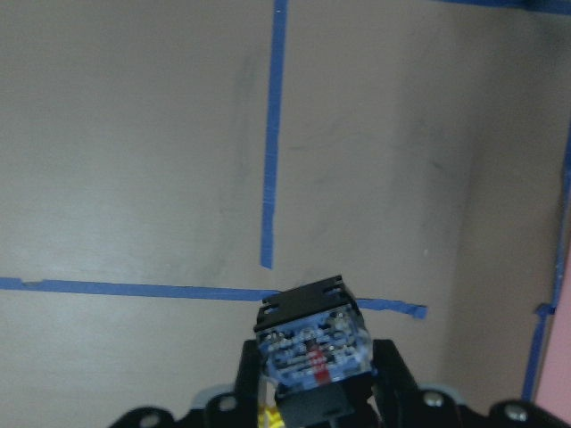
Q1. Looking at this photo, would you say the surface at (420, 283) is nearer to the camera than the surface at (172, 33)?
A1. no

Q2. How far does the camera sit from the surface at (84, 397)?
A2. 34.0cm

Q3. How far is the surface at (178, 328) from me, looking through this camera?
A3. 33.4cm

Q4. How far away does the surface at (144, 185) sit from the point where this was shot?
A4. 31.2cm

